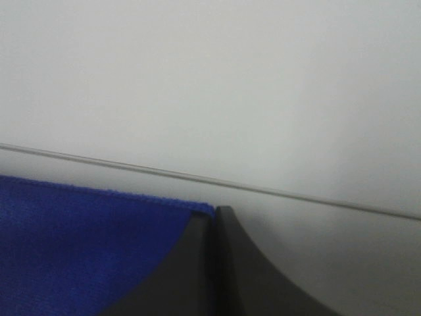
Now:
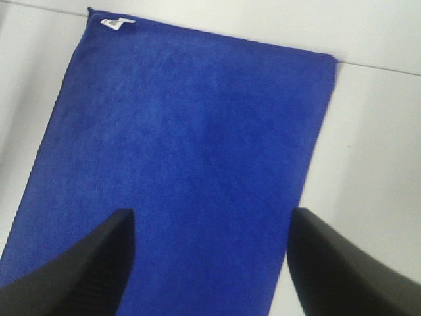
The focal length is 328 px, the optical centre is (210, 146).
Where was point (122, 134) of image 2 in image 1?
out of view
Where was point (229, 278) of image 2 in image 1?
out of view
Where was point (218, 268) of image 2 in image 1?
out of view
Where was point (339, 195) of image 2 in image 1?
out of view
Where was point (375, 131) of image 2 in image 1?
out of view
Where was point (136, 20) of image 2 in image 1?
out of view
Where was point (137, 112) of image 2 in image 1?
out of view
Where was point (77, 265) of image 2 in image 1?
on the gripper
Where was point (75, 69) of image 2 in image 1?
out of view
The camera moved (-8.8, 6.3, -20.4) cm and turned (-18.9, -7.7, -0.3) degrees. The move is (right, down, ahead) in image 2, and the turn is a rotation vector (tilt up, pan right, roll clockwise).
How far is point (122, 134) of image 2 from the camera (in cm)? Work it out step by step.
Match in image 1: out of view, so can't triangulate
Estimated depth ≈ 40.6 cm
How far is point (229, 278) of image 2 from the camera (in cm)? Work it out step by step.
Match in image 1: out of view, so can't triangulate
Estimated depth ≈ 34.9 cm
